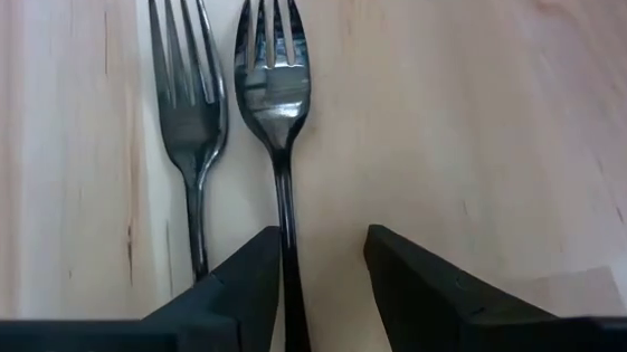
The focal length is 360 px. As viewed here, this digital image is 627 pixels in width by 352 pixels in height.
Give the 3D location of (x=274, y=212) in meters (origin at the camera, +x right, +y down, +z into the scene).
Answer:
(-0.011, 0.010, 0.101)

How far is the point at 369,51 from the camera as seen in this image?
0.108 m

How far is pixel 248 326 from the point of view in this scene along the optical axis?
0.060 m

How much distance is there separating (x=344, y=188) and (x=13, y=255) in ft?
0.306

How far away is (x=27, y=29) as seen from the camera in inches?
4.28

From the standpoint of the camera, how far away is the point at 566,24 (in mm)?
114

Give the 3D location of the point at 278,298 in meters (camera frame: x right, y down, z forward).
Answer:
(-0.009, 0.032, 0.094)

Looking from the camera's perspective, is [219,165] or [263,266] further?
[219,165]

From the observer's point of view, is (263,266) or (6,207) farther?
(6,207)

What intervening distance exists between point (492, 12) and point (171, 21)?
3.76 inches

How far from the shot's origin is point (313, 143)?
103 millimetres

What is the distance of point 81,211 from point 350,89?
8.3 centimetres

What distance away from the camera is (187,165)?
0.098 metres

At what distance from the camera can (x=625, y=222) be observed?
102mm

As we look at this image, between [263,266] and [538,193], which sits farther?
[538,193]

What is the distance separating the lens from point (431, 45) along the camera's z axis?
0.108 m

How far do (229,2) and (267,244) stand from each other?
7.6 centimetres

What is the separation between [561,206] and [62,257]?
13.8 centimetres

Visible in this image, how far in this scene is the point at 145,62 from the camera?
0.351 feet

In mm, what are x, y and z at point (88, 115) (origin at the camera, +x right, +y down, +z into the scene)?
(-65, -18, 103)

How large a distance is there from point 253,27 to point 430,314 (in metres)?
0.089
